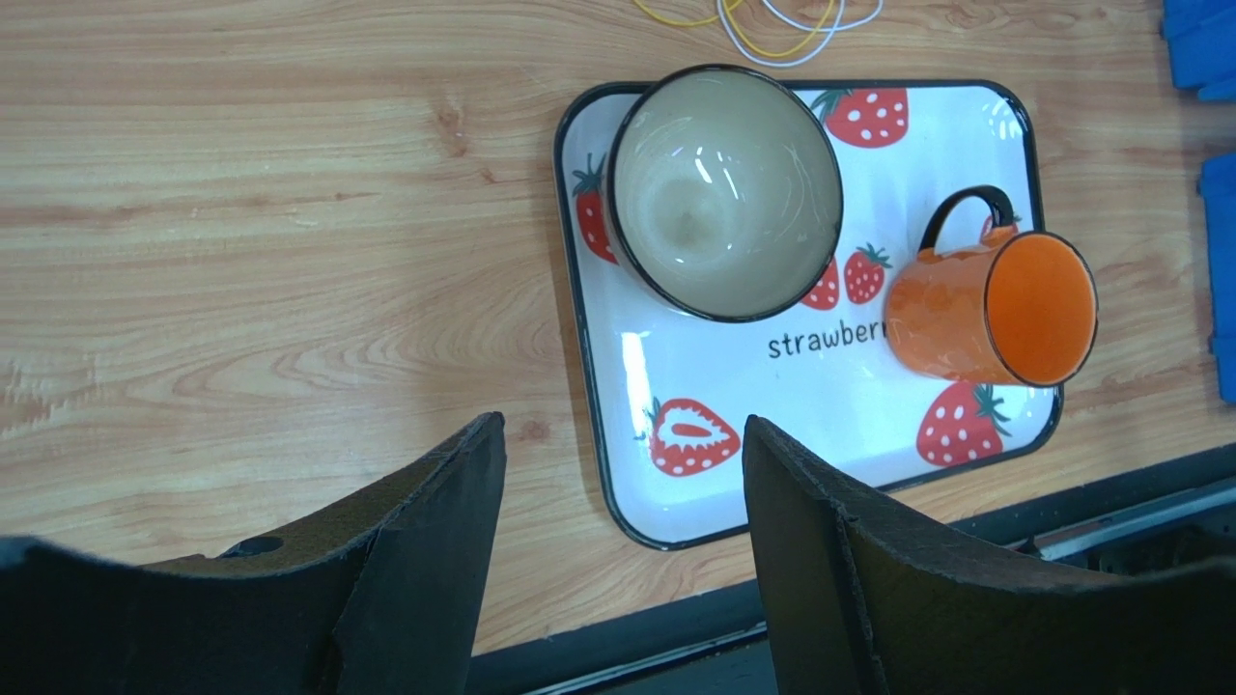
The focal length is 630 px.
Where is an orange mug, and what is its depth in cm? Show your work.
Location: (976, 331)
Endpoints: (954, 380), (1042, 232)
Apparent span = √((1042 − 954)² + (380 − 232)²) = 172 px
Actual span ≈ 9.7 cm
Distance from the camera = focal length × actual span ÷ apparent span = 630 × 9.7 ÷ 172 = 35.5 cm
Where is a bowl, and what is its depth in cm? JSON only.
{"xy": [722, 175], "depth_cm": 36.1}
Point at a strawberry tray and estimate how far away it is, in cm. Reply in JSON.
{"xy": [684, 373], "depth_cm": 37.4}
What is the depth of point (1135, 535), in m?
0.496
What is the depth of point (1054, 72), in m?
0.479
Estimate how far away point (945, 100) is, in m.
0.432
